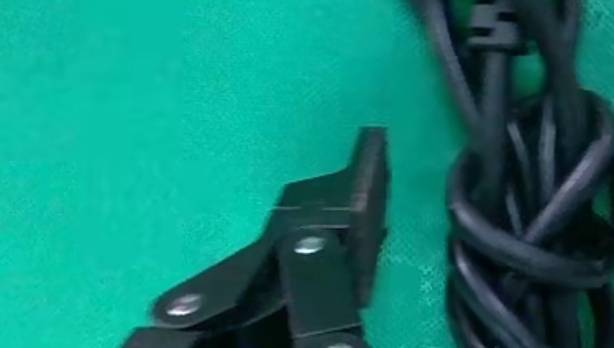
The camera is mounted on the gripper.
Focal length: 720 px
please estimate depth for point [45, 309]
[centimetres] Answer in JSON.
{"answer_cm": 22.2}
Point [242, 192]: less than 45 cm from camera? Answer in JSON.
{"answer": true}
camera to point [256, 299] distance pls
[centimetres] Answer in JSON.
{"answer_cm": 12.0}
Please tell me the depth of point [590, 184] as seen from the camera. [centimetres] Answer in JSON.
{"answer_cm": 13.9}
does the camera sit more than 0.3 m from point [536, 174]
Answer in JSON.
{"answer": false}
